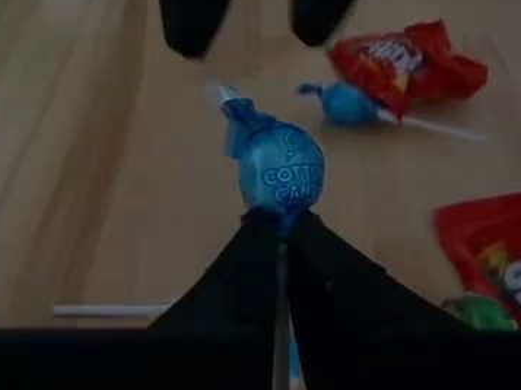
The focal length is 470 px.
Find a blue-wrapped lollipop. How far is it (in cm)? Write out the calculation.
Position in the image: (275, 151)
Endpoints: (239, 186), (276, 121)
Span in pixels = √((276 − 239)² + (186 − 121)²) = 75 px
Actual span ≈ 1.7 cm
Depth = focal length × actual span / span in pixels = 470 × 1.7 / 75 = 10.7 cm
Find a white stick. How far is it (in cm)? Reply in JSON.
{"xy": [70, 311], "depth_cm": 17.2}
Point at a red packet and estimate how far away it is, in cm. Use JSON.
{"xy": [402, 65], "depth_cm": 23.6}
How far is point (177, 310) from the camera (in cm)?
6.3
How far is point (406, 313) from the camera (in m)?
0.062
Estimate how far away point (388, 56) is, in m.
0.244
